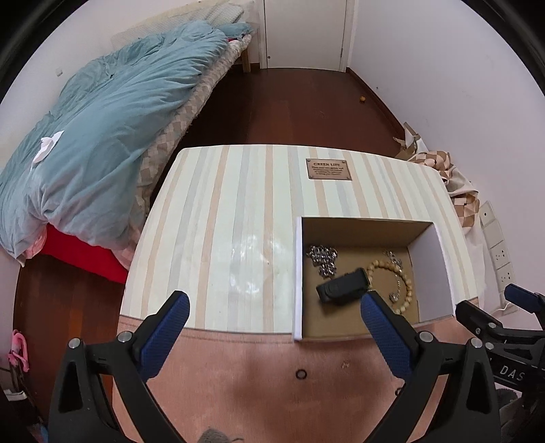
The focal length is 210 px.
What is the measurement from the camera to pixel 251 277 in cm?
25.4

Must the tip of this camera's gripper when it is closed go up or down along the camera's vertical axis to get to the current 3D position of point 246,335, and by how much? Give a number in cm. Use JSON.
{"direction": "down", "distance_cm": 8.5}

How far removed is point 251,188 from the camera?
0.32m

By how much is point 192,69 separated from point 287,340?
737 mm

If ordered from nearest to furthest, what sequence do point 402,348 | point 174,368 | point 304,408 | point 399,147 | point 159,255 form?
point 402,348, point 304,408, point 174,368, point 159,255, point 399,147

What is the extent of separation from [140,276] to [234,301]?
0.482ft

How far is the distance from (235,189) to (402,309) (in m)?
0.30

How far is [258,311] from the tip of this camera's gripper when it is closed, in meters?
0.12

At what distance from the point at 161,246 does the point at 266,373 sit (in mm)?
222

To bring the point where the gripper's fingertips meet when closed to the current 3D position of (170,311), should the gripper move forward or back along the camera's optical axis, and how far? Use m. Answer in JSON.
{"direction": "back", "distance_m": 0.045}

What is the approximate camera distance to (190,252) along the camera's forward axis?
270 millimetres

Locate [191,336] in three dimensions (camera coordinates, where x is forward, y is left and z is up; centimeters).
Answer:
(21.6, 9.9, -12.7)

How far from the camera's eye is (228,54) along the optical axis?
32.66 inches

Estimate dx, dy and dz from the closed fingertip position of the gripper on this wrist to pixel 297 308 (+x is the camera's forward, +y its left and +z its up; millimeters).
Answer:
(37, -20, -31)

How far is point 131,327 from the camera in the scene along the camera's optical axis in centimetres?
21.6

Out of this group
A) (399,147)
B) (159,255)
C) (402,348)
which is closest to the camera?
(402,348)

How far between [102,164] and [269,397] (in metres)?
0.41

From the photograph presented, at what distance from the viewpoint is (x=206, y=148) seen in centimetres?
37.5

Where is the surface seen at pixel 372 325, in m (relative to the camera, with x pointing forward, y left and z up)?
(0.092, -0.051, -0.049)

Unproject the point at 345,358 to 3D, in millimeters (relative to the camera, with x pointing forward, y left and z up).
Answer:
(201, -83, -148)

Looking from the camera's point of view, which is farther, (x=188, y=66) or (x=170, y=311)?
(x=188, y=66)

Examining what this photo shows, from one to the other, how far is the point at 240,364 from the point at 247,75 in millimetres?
2210

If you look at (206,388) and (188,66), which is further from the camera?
(188,66)

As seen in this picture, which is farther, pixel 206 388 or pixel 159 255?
pixel 159 255

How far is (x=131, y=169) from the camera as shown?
30.3 centimetres

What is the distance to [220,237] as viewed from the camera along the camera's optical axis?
281 millimetres

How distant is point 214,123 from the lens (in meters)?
1.17
